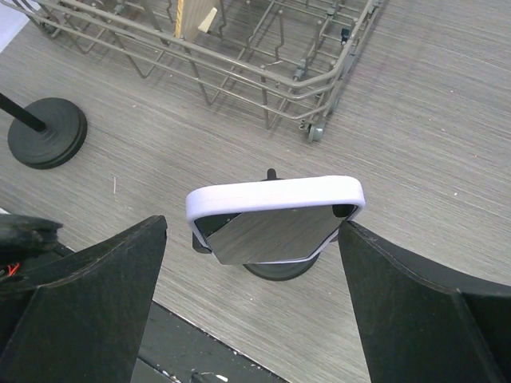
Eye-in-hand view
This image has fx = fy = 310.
Tell me the sideways offset of the rod located at [9, 107] relative to the end effector.
11.9 inches left

The phone stand located at [272, 271] within 20 inches of the fingers' ends? (yes/no)
yes

How far forward, along the gripper's axis, is the rod located at [9, 107] from the tips of the jaws?
~9.5 inches

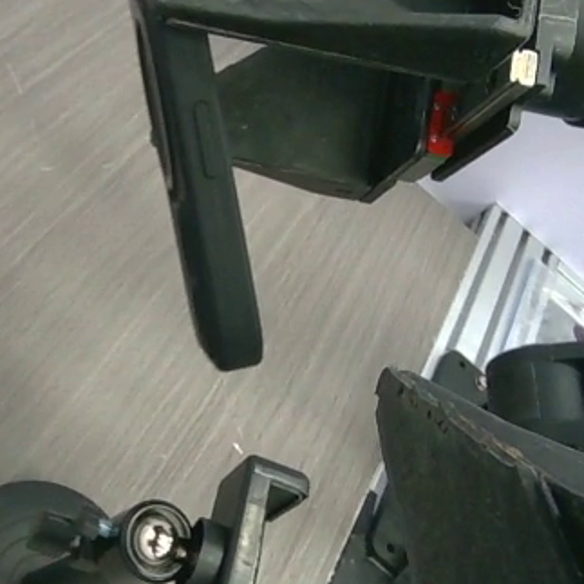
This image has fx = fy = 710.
Tell me the sideways offset of the stand located at [40, 575] relative to the end effector.
2.6 inches left

How far forward, along the gripper's axis, is the stand located at [40, 575] from the tips of the jaws?
~1.2 inches

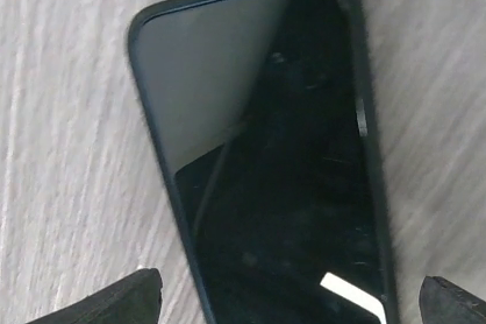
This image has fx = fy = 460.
Tell me the sideways offset of the phone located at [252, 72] relative to the end effector.
0.4 inches left

How far forward, along the gripper's axis, is the phone from the tips of the jaws?
~1.6 inches

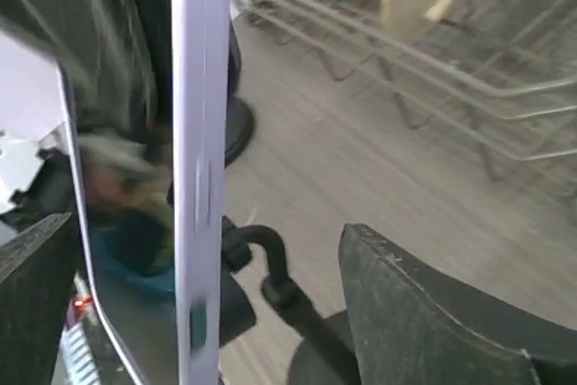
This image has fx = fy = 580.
Tell me the sideways offset of the stand located at [323, 379] relative to the end effector.
3.0 inches right

How far forward, along the gripper's axis, is the stand located at [323, 379] from the tips of the jaws?
~2.4 inches

